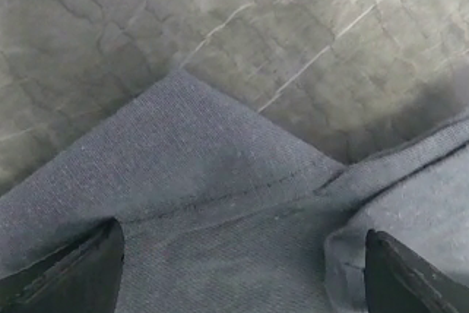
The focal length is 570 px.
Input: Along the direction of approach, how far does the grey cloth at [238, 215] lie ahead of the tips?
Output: 8 millimeters in the pointing direction.
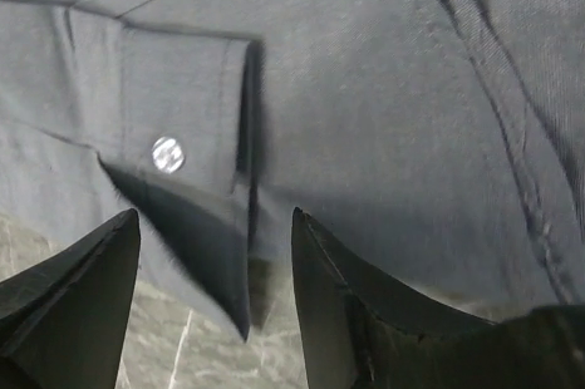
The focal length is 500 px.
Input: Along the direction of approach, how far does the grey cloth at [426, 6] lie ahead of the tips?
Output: 18 millimeters in the pointing direction.
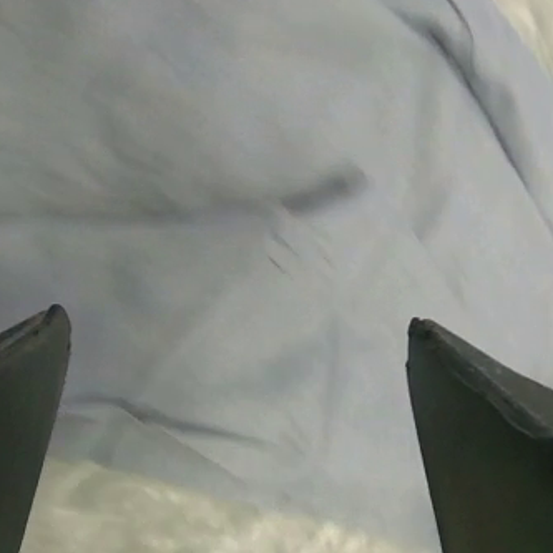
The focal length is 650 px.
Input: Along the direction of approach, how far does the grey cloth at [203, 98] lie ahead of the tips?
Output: 149 millimeters in the pointing direction.
